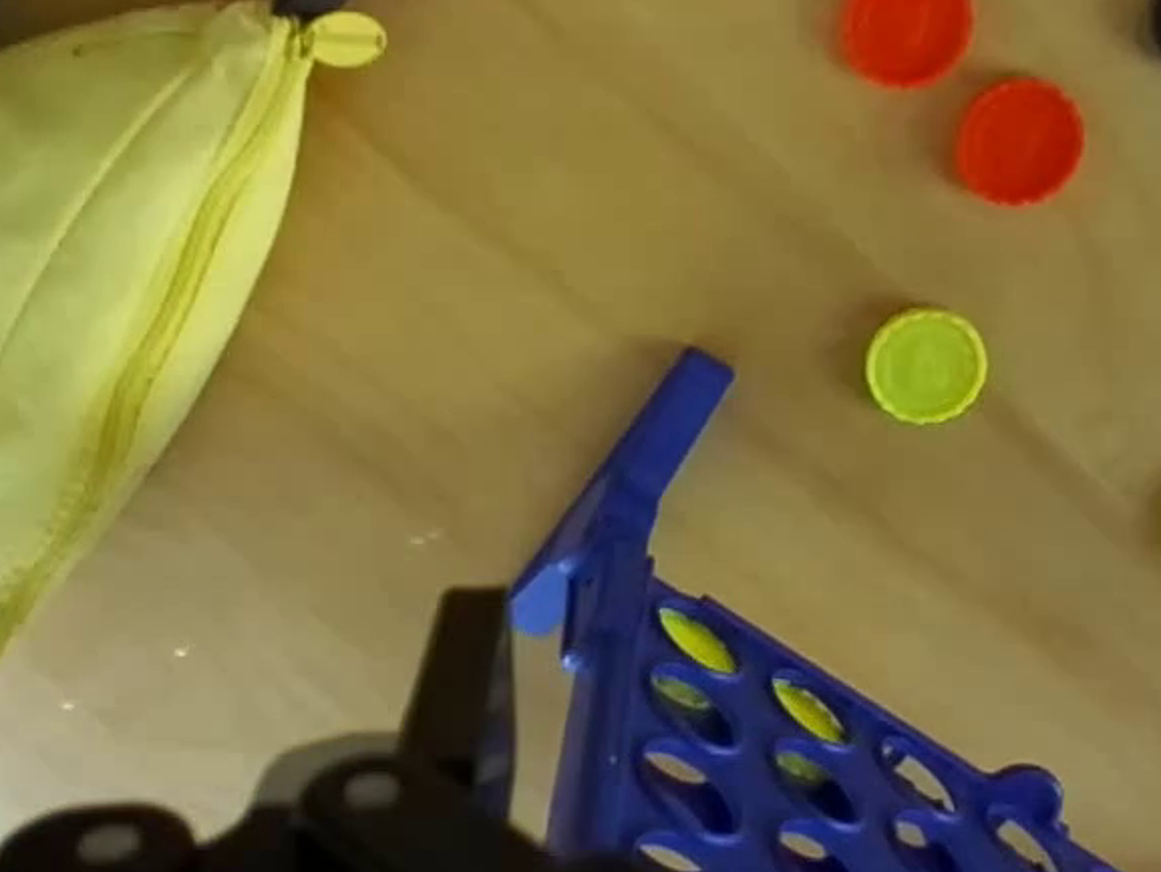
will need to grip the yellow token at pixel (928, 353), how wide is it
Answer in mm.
about 32mm
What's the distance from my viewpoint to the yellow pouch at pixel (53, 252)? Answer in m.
about 0.350m
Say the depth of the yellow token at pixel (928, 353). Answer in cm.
about 39.4cm
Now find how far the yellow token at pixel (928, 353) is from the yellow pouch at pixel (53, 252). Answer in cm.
about 22.2cm
